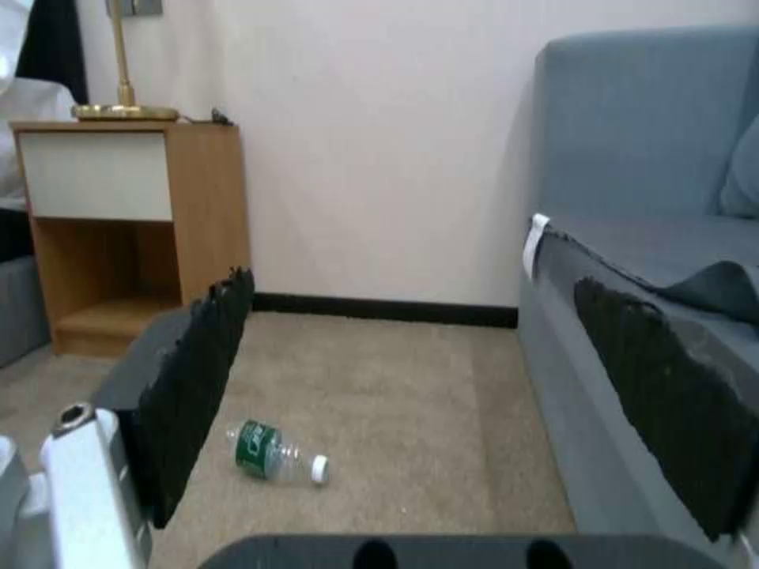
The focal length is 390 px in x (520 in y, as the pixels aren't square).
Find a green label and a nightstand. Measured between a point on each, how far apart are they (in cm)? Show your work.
Green label: at (257, 435), depth ~ 63.8 cm
Nightstand: at (138, 210), depth ~ 89.3 cm
Gap in the image plane ~ 48.2 cm
Depth gap = 89.3 - 63.8 = 25.5 cm
Straight-line distance = sqrt(gap in the image plane**2 + depth gap**2) = sqrt(48.2**2 + 25.5**2) = 54.5 cm
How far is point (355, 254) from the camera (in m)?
1.18
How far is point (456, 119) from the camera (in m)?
1.06
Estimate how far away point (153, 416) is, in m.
0.07
